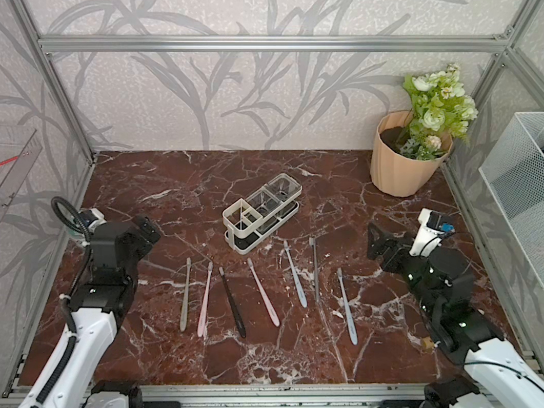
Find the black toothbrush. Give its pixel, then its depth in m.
(242, 326), 0.873 m
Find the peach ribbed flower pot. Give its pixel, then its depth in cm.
(393, 171), 102.4 cm
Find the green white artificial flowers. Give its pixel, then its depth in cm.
(441, 110), 92.8 cm
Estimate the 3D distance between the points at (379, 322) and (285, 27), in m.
0.754
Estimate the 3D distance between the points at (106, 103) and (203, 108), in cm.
28.5
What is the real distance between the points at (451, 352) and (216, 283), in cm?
53.7
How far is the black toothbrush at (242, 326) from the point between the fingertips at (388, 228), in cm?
39.9
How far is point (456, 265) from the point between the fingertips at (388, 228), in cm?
21.6
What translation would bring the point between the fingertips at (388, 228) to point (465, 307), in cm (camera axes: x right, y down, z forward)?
5.9, 10.9, -18.4
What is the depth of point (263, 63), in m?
1.034
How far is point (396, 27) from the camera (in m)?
0.956
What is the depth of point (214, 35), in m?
0.968
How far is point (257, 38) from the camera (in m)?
0.968
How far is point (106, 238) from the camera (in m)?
0.613
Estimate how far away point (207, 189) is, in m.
1.146
